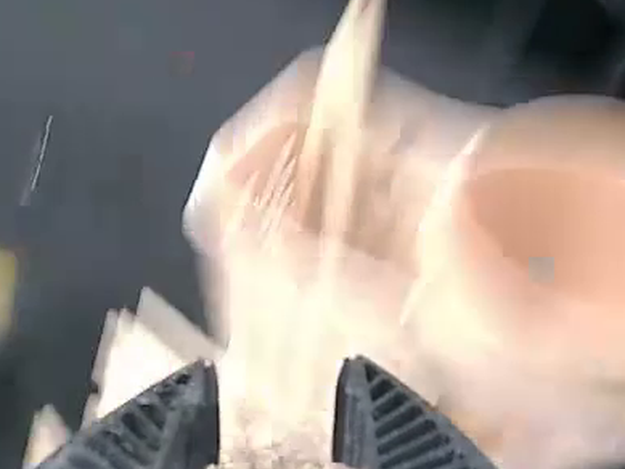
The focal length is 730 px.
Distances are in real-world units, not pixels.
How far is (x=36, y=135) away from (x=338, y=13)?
20.4cm

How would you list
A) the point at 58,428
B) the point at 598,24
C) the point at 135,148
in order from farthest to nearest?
the point at 598,24 > the point at 135,148 > the point at 58,428

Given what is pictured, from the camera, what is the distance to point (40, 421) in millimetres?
321

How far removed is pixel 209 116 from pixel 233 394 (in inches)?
6.67

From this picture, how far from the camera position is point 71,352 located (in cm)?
33.9

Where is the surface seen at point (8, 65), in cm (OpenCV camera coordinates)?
(-18.2, -10.2, 42.9)

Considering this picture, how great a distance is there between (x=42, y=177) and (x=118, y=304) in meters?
0.090

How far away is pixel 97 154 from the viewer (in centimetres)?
40.0

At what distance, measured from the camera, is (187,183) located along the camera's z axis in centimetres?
39.5

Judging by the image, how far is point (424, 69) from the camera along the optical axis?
1.516 ft

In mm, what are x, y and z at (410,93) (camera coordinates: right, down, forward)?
(60, -86, 452)

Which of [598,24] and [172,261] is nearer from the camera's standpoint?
[172,261]

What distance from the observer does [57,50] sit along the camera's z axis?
43.9cm

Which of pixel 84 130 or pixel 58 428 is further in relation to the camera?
pixel 84 130

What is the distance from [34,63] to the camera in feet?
1.416

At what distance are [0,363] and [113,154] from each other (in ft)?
0.426

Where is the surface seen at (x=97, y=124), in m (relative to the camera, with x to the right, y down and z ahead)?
(-0.123, -0.063, 0.411)

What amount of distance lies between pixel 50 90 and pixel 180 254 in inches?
5.42

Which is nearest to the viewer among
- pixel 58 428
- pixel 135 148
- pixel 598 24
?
pixel 58 428

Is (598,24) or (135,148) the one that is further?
(598,24)

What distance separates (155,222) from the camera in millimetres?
380

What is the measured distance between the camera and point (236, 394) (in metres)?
0.332

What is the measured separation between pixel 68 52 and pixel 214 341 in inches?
8.33
